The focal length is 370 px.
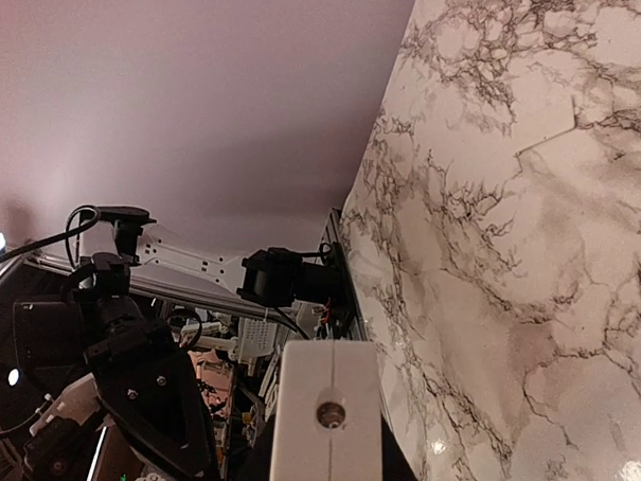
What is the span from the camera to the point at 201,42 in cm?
56.6

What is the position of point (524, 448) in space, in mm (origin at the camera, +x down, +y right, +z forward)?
(118, 117, 163)

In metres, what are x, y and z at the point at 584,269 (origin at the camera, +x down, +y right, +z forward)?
(0.015, 0.141, 0.160)

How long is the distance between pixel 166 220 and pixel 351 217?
39.7 centimetres

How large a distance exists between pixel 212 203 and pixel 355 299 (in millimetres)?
381

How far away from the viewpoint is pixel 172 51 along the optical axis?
0.566 metres

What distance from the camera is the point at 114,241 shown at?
21.11 inches

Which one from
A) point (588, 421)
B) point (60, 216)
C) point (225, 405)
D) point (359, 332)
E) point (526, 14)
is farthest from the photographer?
point (225, 405)

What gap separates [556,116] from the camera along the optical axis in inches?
7.69

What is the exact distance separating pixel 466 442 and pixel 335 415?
207 mm

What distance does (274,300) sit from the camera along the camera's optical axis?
0.538 metres

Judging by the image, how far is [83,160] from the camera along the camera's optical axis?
64.8 cm

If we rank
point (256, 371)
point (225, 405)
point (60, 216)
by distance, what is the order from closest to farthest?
point (60, 216)
point (256, 371)
point (225, 405)

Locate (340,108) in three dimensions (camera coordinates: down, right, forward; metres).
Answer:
(-0.243, 0.038, 0.644)

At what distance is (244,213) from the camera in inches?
29.12

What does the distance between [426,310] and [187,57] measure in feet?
1.902

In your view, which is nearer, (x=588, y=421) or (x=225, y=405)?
(x=588, y=421)

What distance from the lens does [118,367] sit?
7.87 inches

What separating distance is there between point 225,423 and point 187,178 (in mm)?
2974

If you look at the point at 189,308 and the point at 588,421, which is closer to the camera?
the point at 588,421

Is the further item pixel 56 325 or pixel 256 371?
pixel 256 371

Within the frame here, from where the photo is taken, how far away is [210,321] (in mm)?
1364

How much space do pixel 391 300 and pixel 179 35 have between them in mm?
569
